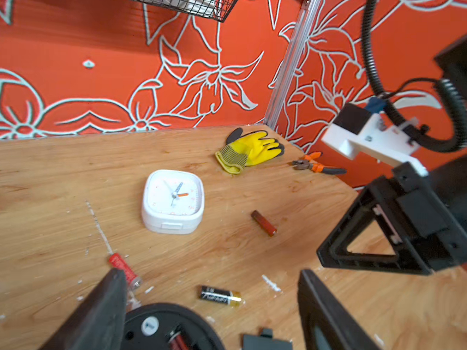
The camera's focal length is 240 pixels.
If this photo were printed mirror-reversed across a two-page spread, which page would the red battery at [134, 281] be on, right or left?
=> Right.
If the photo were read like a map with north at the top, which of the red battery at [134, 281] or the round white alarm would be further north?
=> The round white alarm.
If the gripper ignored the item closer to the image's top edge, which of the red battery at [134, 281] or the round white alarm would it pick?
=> The red battery.
